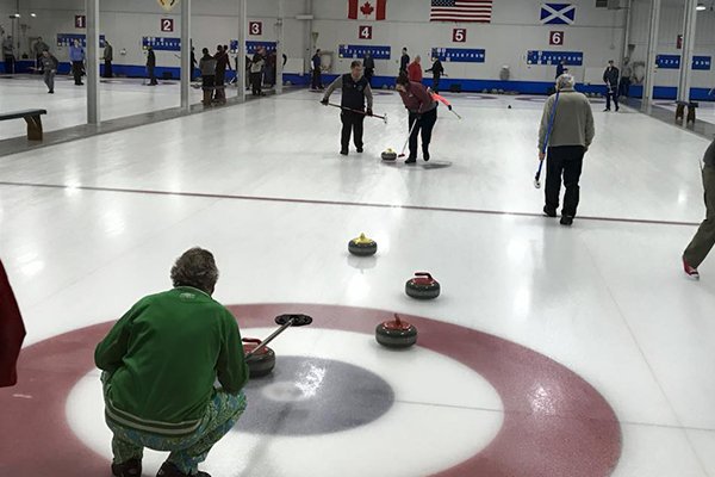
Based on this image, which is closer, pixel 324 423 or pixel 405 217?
pixel 324 423

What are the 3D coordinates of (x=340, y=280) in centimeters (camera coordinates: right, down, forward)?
(-14, 34, 696)

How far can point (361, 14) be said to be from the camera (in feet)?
131

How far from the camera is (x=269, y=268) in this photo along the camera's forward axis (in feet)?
23.7

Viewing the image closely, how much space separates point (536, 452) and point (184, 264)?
6.03ft

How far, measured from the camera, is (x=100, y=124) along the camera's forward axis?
60.4 ft

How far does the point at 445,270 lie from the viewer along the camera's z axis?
7.45 meters

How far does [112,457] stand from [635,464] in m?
2.32

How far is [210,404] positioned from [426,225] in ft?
20.0

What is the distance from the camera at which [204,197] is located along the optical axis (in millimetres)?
10430

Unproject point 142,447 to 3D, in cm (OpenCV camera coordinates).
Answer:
(-86, 84, 346)

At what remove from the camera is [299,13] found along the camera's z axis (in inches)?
1599

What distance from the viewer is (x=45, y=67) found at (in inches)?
1101

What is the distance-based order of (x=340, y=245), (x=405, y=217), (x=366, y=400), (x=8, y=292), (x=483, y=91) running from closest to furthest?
(x=8, y=292) < (x=366, y=400) < (x=340, y=245) < (x=405, y=217) < (x=483, y=91)

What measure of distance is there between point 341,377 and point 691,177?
1045cm

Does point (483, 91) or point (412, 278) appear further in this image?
point (483, 91)

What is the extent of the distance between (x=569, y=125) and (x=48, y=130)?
11535mm

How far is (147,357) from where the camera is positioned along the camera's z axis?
318 cm

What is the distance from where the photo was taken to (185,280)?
3.33 meters

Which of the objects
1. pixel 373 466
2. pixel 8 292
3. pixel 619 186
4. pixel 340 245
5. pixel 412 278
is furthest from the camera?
pixel 619 186

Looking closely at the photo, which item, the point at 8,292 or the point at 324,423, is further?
the point at 324,423

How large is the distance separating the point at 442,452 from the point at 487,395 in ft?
2.59

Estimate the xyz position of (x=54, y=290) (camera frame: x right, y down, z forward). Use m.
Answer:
(-2.24, 0.38, 6.39)
